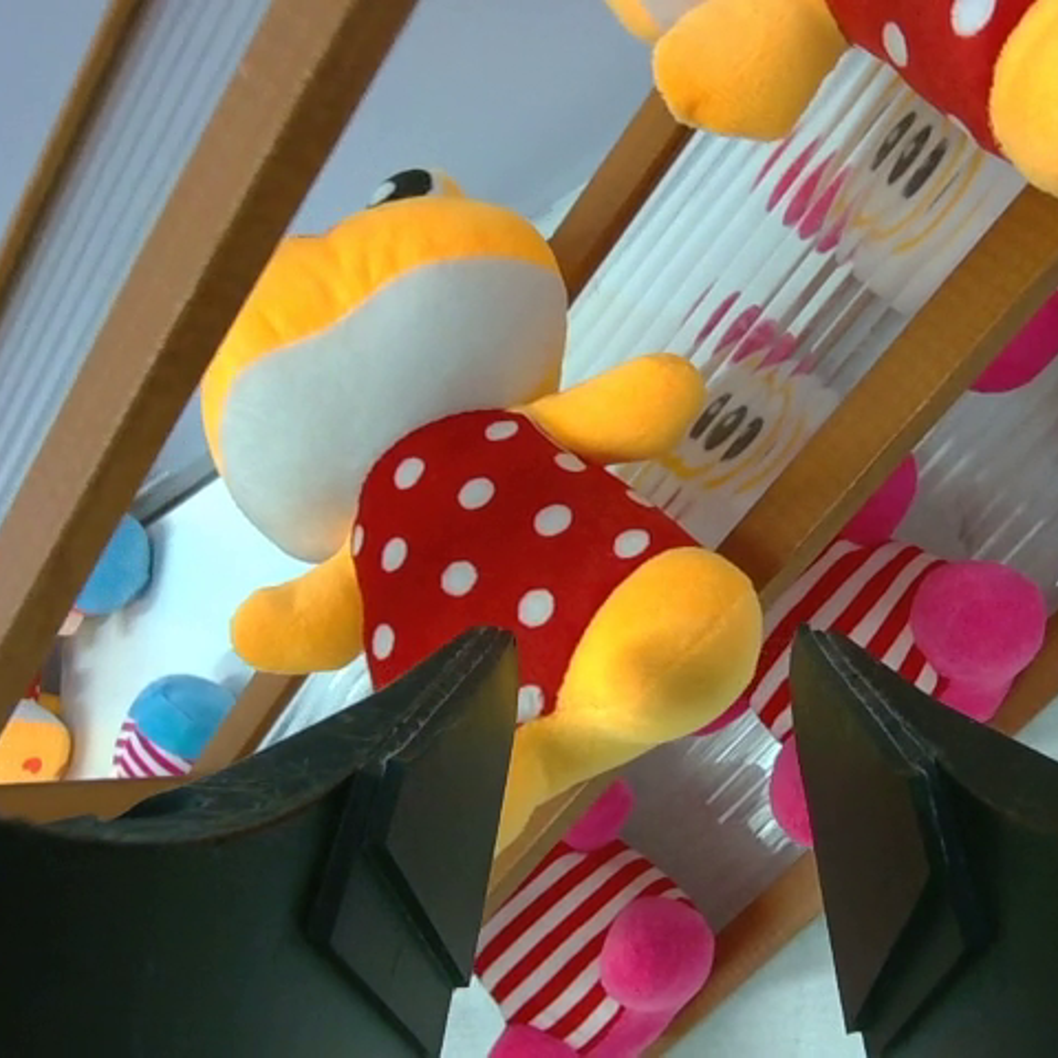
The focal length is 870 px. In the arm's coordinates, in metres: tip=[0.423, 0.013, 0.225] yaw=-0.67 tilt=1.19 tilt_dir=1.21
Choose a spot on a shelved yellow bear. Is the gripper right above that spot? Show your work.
Shelved yellow bear: pixel (450, 530)
Going straight down, the gripper lands at: (720, 645)
Offset right in the picture ≈ -0.059 m
Offset up in the picture ≈ 0.027 m
Picture right, in the arm's axes = (cos(yaw), sin(yaw)) = (cos(-0.67), sin(-0.67)) = (0.784, -0.621)
Picture up, in the arm's axes = (-sin(yaw), cos(yaw)) = (0.621, 0.784)
Move = offset right × picture right + offset up × picture up = -0.059 × (0.784, -0.621) + 0.027 × (0.621, 0.784) = (-0.029, 0.058) m
Target = tip + move = (0.423, 0.013) + (-0.029, 0.058) = (0.394, 0.071) m
Length of the move = √((-0.029)² + 0.058²) = 0.065 m
Lined up (within 0.02 m)? 0.065 ≥ 0.02, so no
